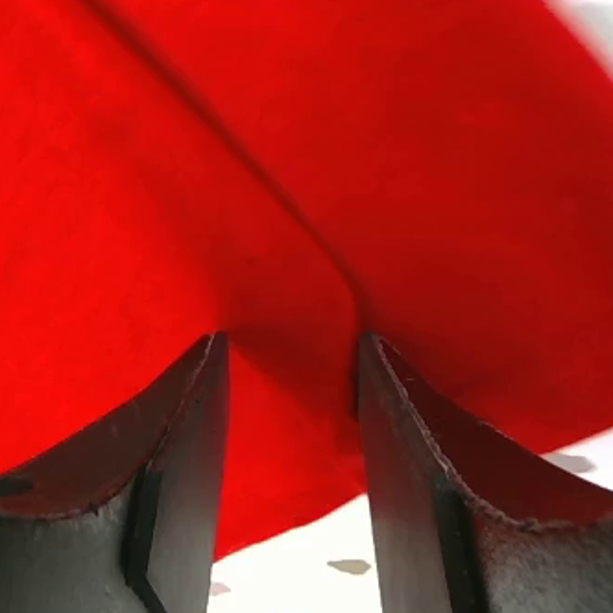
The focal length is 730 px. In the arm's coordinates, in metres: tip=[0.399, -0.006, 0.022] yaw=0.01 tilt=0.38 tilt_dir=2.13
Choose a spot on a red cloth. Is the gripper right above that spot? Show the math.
Red cloth: at (71, 91)
Spot straight below the gripper: (302, 316)
Offset right in the image ≈ -0.048 m
Offset up in the image ≈ 0.047 m
Image right, in the arm's axes = (cos(yaw), sin(yaw)) = (cos(0.01), sin(0.01)) = (1.000, 0.010)
Image up, in the arm's axes = (-sin(yaw), cos(yaw)) = (-0.010, 1.000)
Move = offset right × image right + offset up × image up = -0.048 × (1.000, 0.010) + 0.047 × (-0.010, 1.000) = (-0.048, 0.047) m
Goal = tip + move = (0.399, -0.006) + (-0.048, 0.047) = (0.351, 0.041) m
Distance to move = √((-0.048)² + 0.047²) = 0.067 m
Lined up (within 0.02 m)? 0.067 ≥ 0.02, so no
